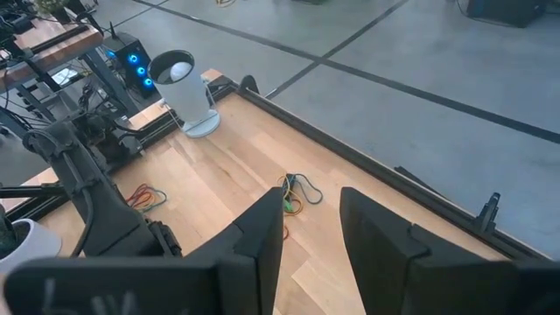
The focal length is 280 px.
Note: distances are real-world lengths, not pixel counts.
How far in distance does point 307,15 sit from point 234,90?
2.806 metres

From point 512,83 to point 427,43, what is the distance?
754mm

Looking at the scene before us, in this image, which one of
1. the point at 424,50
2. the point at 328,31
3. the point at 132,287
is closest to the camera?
the point at 132,287

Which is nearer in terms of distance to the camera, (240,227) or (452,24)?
(240,227)

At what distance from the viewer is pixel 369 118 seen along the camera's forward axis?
1.896m

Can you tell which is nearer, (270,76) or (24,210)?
(24,210)

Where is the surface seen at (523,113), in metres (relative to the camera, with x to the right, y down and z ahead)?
(1.443, -0.243, 1.656)

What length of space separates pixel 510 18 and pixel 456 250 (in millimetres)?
3128

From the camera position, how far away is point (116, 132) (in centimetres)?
73.0

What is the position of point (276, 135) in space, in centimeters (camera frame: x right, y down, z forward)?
(-0.7, -4.7, 68.8)

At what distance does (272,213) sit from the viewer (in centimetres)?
7.9

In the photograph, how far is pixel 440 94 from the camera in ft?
6.256

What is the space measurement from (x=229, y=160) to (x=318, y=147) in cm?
20.9

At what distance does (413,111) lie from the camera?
185.4 cm

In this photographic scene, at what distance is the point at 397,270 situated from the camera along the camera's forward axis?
0.064m

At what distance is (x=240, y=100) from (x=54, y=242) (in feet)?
1.792

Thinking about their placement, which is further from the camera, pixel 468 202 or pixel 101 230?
pixel 468 202

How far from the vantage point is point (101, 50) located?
2399mm

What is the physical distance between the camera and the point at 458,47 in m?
2.218

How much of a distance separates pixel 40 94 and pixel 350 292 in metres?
3.666

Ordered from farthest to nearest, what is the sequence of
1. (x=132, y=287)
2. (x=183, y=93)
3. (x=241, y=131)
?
1. (x=241, y=131)
2. (x=183, y=93)
3. (x=132, y=287)

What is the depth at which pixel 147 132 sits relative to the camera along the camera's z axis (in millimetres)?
776

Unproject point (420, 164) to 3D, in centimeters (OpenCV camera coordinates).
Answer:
(78.1, 5.7, 156.2)
